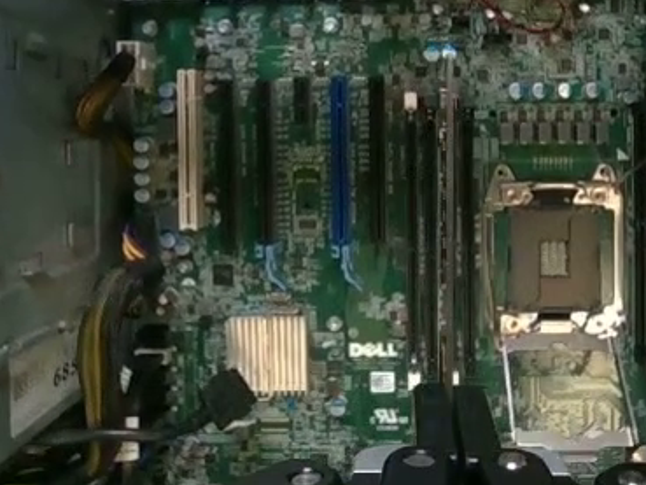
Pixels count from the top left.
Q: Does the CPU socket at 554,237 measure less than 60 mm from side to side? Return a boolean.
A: False
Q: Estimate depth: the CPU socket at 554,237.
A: 380 mm
